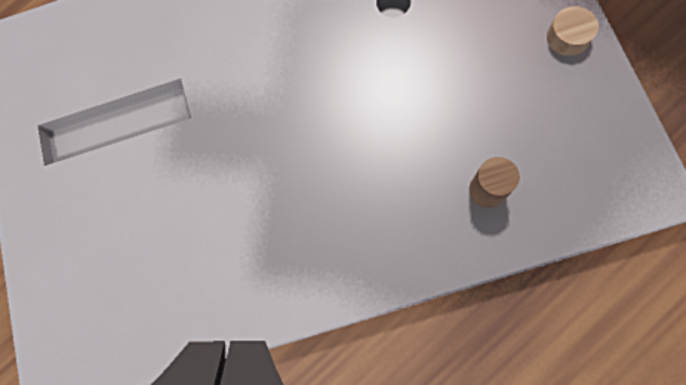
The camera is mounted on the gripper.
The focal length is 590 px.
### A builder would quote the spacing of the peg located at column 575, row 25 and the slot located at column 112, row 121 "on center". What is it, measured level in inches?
5.3

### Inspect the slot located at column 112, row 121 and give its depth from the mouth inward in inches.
0.3

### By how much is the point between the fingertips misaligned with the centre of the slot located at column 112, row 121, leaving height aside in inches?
3.3

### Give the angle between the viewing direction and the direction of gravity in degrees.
13

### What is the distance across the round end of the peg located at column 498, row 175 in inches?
0.4

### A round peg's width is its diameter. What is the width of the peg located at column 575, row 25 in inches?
0.5

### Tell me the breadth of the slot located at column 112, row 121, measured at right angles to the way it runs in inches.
0.5

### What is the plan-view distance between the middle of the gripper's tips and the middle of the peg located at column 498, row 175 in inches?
2.6

